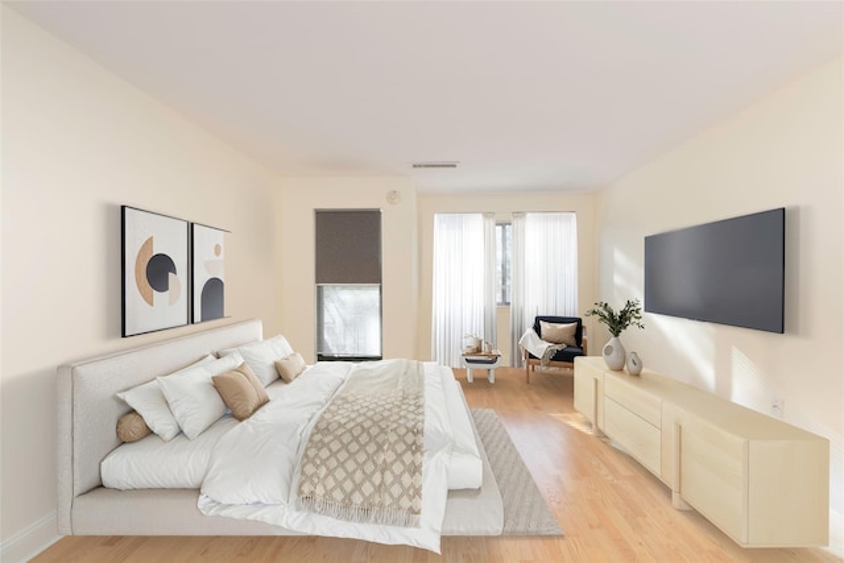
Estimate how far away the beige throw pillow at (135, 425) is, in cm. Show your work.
Edge pixels: (116, 436), (144, 420)
Actual size ≈ 17.9 cm
Size in the image = sqrt((144 - 116)^2 + (436 - 420)^2) = 32 px
Focal length ≈ 400 px
Depth = focal length * actual size / size in the image = 400 * 17.9 / 32 = 223.7 cm
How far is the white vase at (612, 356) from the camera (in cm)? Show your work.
Edge pixels: (614, 336), (614, 371)
Actual size ≈ 30.3 cm
Size in the image = 371 - 336 = 35 px
Depth = focal length * actual size / size in the image = 400 * 30.3 / 35 = 346.3 cm
